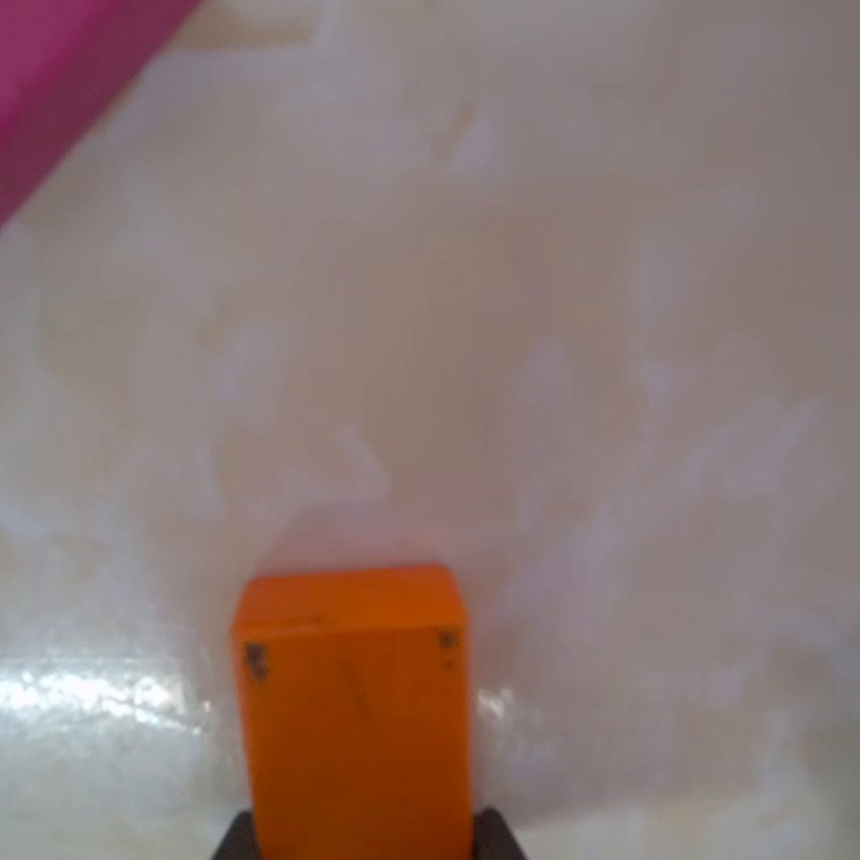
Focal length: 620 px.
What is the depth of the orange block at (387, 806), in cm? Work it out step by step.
Real size ≈ 2.8 cm
Edge pixels: (254, 811), (472, 804)
Apparent size = √((472 − 254)² + (811 − 804)²) = 218 px
Depth = focal length × real size / apparent size = 620 × 2.8 / 218 = 8.0 cm
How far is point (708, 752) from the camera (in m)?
0.10
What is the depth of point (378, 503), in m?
0.08
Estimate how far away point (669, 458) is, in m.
0.08
